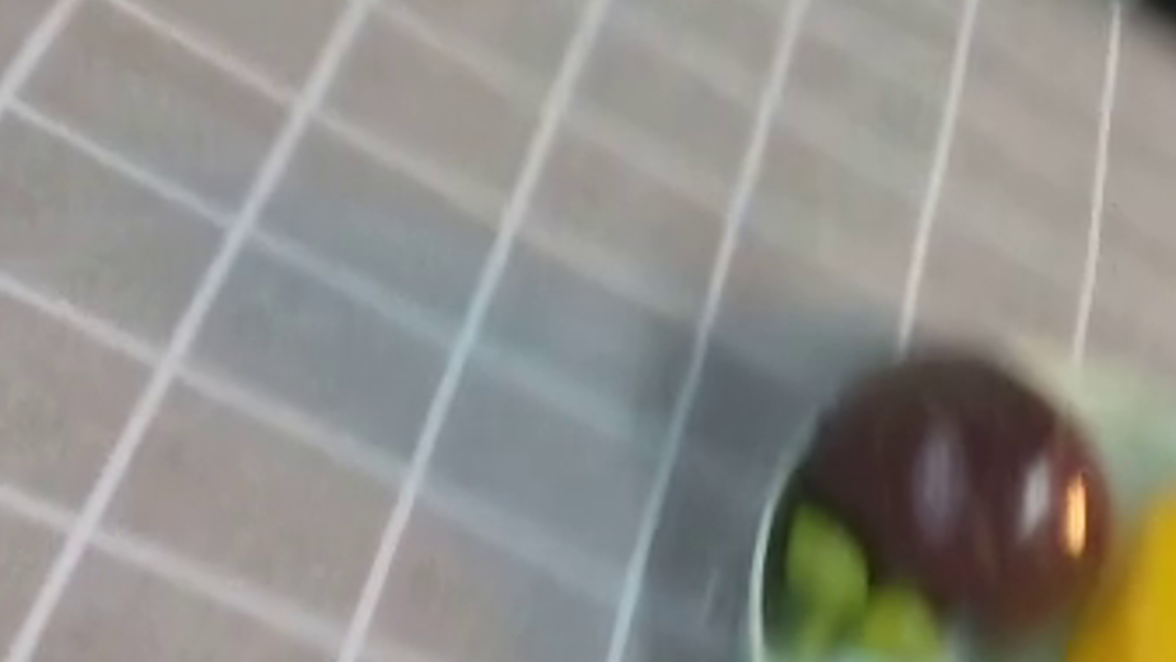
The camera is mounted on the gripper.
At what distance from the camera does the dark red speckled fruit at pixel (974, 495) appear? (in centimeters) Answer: 44.8 centimeters.
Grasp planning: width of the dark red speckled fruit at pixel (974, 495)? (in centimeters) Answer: 6.7 centimeters.
